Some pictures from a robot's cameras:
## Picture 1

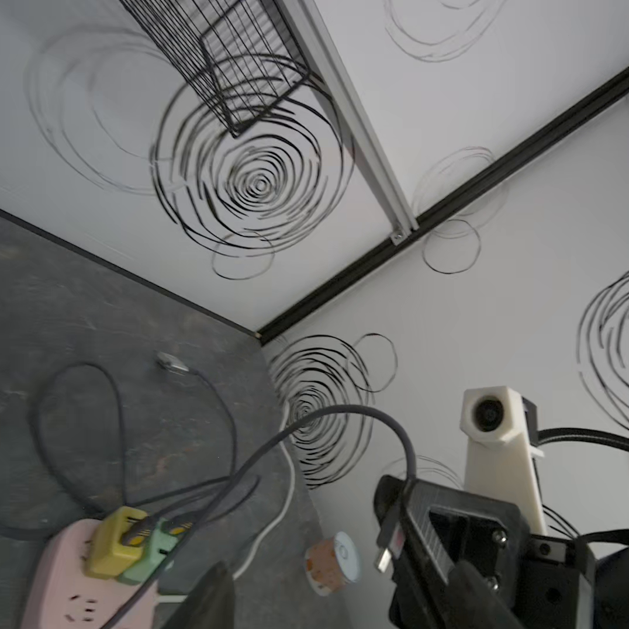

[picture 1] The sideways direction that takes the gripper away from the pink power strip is right.
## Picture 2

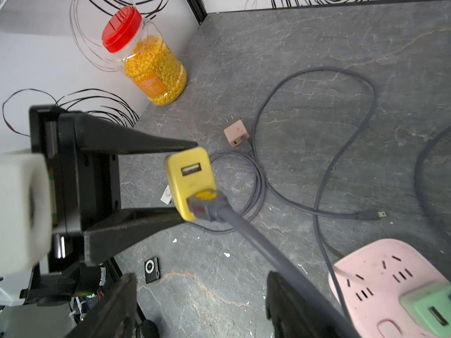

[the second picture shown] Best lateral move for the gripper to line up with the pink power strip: right.
